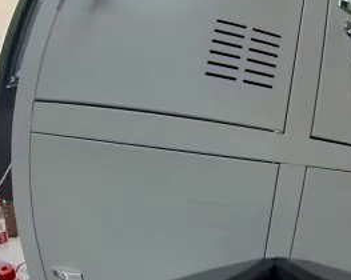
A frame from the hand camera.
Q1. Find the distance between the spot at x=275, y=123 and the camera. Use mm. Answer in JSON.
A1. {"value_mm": 176}

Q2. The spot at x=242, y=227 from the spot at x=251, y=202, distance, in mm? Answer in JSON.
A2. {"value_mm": 28}

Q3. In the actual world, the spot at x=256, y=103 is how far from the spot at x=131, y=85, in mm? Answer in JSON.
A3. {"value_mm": 116}

